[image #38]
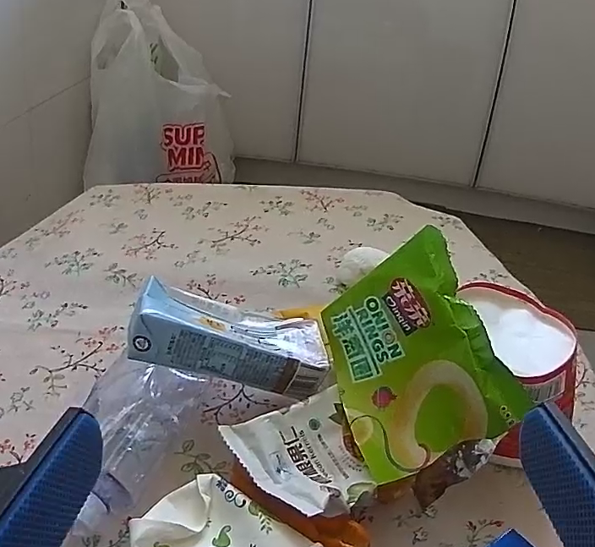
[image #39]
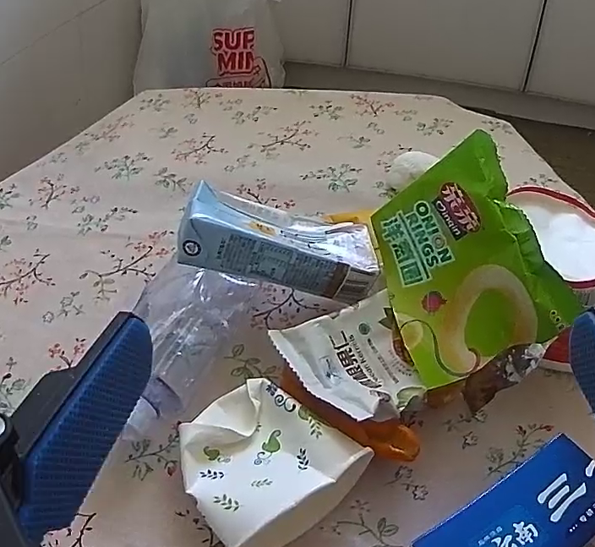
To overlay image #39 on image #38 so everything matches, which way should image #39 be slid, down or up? down
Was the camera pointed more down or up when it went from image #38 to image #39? down
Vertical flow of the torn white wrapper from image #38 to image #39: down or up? up
